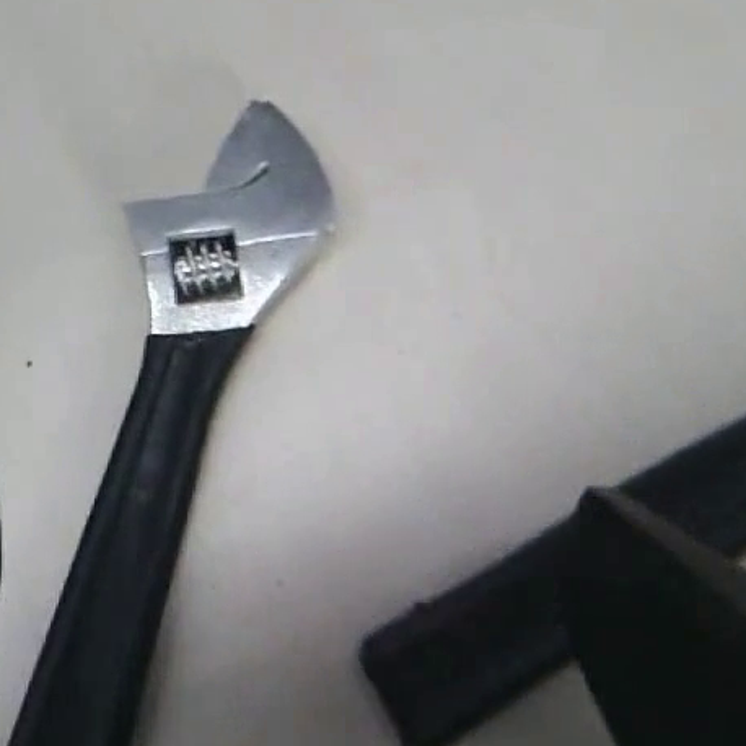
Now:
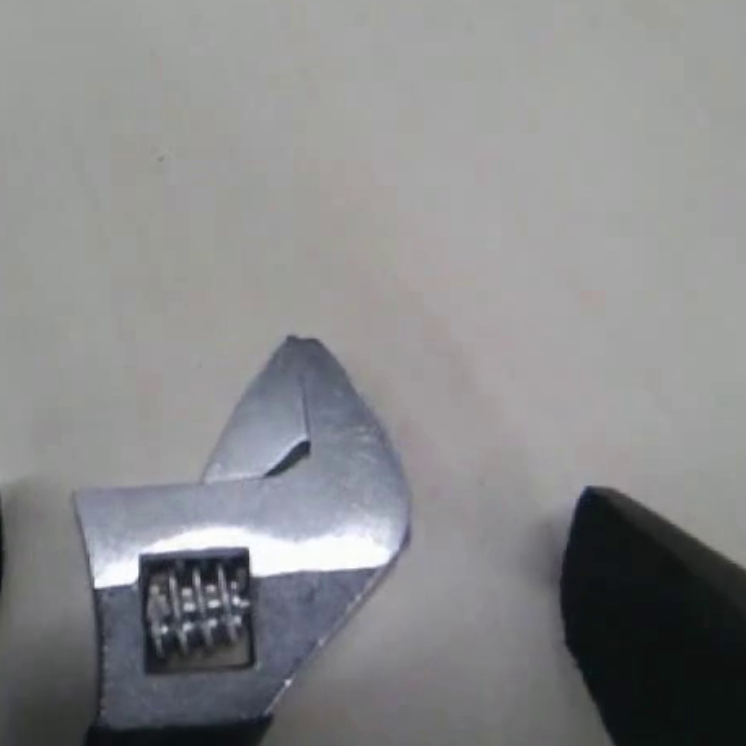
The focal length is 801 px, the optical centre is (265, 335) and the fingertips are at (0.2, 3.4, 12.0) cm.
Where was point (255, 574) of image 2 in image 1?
[239, 244]
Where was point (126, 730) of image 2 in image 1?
[167, 335]
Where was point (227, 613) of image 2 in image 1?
[224, 269]
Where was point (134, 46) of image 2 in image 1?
out of view
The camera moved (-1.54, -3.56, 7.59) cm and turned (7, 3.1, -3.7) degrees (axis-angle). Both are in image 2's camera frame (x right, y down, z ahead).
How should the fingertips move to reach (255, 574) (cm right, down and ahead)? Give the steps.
Match in image 1: (239, 244)
Lens distortion: small
With the camera's turn undone = (239, 244) rotated by (-7, -3.1, 3.7) degrees = (199, 339)
Parallax in y = 339 - 574 = -235 px
Pixels from centre = 339 - 335 = 4 px
Depth = (focal length * move down - pixels from centre * move ahead) / parallax = (801 * (-3.56) - 4 * 7.59) / (-235) = (-2851.56 - 30.36) / (-235) = -2881.92 / (-235) = 12.3 cm
Right of the camera = (x - centre x) * depth / focal length = (255 - 265) * 12.3 / 801 = -0.2 cm
Down from the camera = (y - centre y) * depth / focal length = (574 - 335) * 12.3 / 801 = 3.7 cm
From the fingertips = (right, down, depth) - fingertips = (-0.2, 3.7, 12.3) - (0.2, 3.4, 12.0) = (-0.4, 0.3, 0.3) cm
Would the fingertips close on that exact spot? yes
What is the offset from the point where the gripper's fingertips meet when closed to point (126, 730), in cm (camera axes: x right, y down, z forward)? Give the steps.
Match in image 1: (167, 335)
Lens distortion: small
With the camera's turn undone = (167, 335) rotated by (-7, -3.1, 3.7) degrees = (119, 426)
Parallax in y = 426 - 730 = -304 px
Pixels from centre = 426 - 335 = 91 px
Depth = (focal length * move down - pixels from centre * move ahead) / parallax = (801 * (-3.56) - 91 * 7.59) / (-304) = (-2851.56 - 690.69) / (-304) = -3542.25 / (-304) = 11.7 cm
Right of the camera = (x - centre x) * depth / focal length = (126 - 265) * 11.7 / 801 = -2.0 cm
Down from the camera = (y - centre y) * depth / focal length = (730 - 335) * 11.7 / 801 = 5.8 cm
From the fingertips = (right, down, depth) - fingertips = (-2.0, 5.8, 11.7) - (0.2, 3.4, 12.0) = (-2.2, 2.4, -0.3) cm
Would the fingertips close on that exact spot? no
